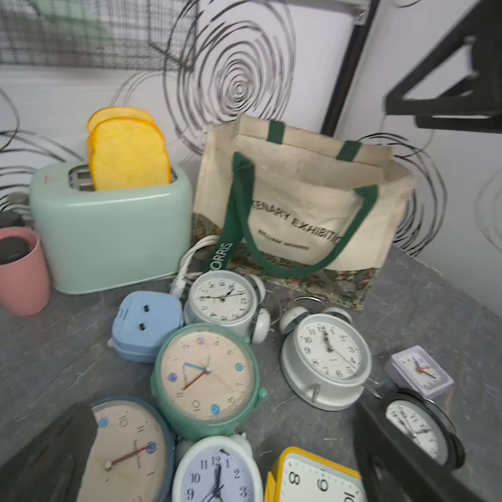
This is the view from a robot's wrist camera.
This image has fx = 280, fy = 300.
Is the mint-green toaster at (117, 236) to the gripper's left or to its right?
left
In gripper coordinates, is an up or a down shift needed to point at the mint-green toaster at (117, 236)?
down
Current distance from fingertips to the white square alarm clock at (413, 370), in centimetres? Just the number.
42.2
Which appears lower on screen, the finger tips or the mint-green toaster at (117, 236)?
the finger tips
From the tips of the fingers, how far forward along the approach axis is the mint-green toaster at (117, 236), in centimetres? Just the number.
30.9
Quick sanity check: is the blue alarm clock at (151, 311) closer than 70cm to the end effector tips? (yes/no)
yes
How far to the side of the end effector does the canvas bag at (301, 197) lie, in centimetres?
right by 10.2
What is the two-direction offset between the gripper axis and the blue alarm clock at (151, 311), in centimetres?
left by 10.1, then down by 16.1
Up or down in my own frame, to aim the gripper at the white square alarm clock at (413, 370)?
down
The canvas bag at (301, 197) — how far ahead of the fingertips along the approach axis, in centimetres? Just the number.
29.0
